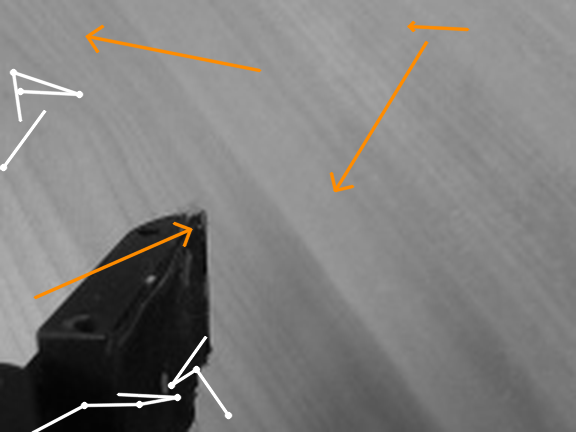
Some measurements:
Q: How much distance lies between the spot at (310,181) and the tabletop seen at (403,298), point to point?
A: 3.4 cm
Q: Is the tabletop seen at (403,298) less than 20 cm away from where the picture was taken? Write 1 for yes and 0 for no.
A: 1
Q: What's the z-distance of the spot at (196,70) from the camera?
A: 16.4 cm
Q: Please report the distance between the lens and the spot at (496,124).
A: 14.9 cm
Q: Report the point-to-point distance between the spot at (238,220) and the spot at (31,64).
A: 7.1 cm
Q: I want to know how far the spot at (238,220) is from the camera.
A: 14.8 cm
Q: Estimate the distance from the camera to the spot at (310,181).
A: 14.9 cm
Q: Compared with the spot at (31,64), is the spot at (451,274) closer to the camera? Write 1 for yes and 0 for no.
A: 1
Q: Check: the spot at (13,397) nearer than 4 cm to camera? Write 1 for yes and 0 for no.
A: 0
